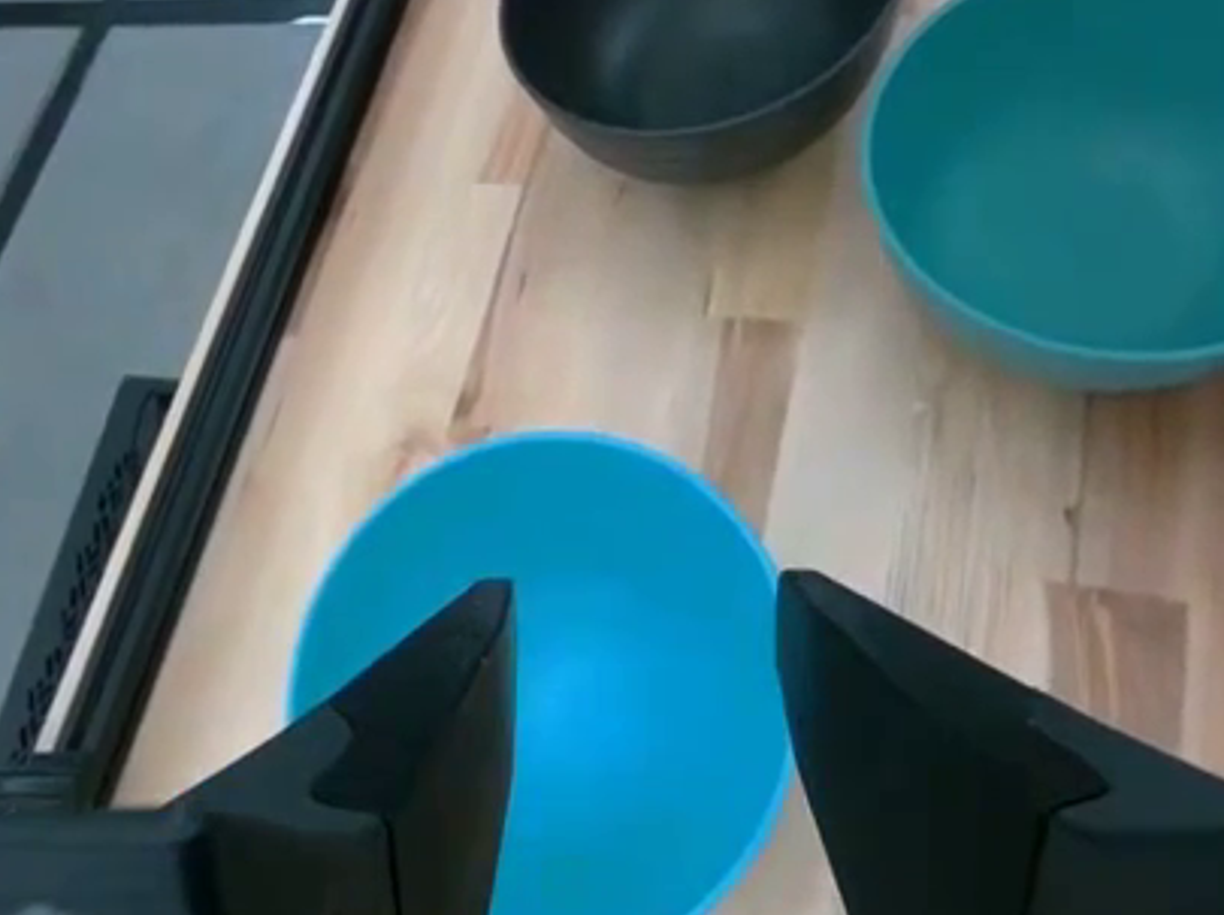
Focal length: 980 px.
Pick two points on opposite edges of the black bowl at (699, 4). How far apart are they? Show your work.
Physical size ≈ 14.3 cm
Edges: (503, 39), (887, 39)
Apparent size = 887 - 503 = 384 px
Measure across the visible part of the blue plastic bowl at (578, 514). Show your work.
Physical size ≈ 14.7 cm
Edges: (412, 482), (723, 890)
Apparent size = sqrt((723 - 412)^2 + (890 - 482)^2) = 513 px
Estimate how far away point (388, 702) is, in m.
0.074
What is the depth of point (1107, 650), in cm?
30.0
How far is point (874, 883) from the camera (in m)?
0.081
